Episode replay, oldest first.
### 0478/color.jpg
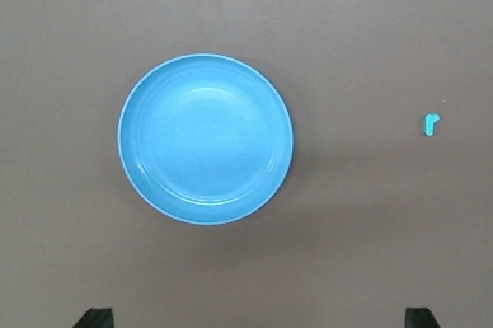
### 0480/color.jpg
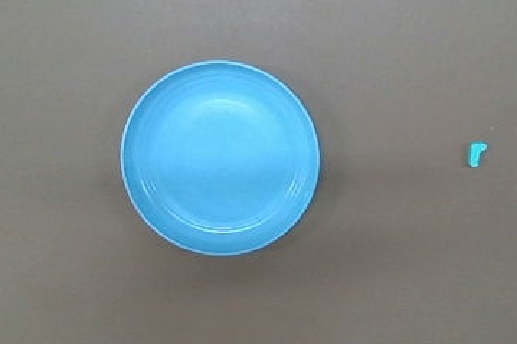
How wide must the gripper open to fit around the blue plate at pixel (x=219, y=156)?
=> 0.199 m.
